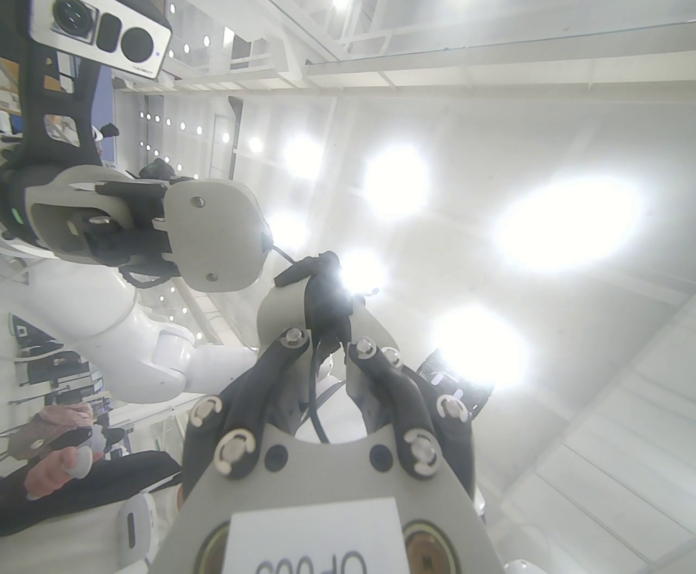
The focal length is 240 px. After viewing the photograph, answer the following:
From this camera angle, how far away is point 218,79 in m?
5.34

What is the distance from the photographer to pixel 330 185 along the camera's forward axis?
15.920ft

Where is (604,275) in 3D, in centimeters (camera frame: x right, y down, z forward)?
(355.5, -13.0, 319.2)

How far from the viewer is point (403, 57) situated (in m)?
3.77

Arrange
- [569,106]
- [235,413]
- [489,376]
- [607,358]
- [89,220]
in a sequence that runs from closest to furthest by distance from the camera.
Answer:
[235,413] < [89,220] < [489,376] < [569,106] < [607,358]

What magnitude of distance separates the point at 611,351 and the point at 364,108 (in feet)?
17.88

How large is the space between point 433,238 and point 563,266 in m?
1.71

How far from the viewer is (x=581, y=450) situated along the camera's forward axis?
12.013 feet

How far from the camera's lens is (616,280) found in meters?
3.15

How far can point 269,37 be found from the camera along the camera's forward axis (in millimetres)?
4435

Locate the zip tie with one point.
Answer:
[315, 391]

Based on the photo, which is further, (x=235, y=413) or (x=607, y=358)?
(x=607, y=358)

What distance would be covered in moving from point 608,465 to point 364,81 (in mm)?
7251

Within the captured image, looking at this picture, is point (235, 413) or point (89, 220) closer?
point (235, 413)

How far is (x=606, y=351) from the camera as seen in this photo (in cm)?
338.1

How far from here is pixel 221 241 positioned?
11.7cm

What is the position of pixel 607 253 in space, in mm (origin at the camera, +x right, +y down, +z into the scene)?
(3406, -402, 3034)

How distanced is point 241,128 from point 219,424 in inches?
283.55
